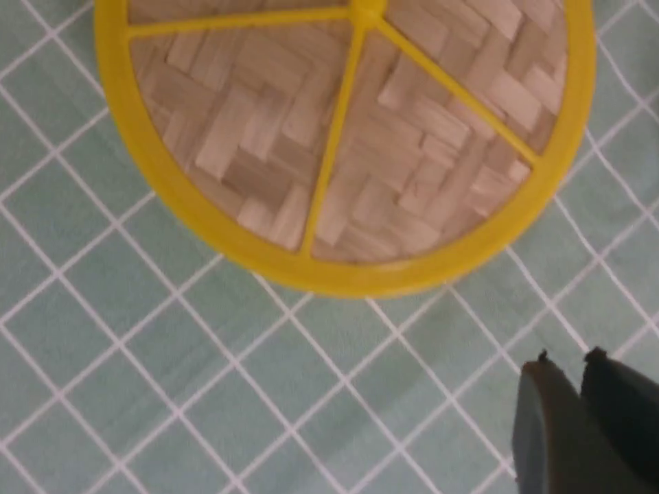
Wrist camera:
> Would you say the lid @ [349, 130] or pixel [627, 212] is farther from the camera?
pixel [627, 212]
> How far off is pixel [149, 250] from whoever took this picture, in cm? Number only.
31.7
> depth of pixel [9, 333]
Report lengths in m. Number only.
0.306
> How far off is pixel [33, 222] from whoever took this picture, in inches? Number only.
12.1
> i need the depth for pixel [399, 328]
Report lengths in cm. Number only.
34.2
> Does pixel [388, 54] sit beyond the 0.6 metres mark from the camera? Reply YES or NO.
NO.
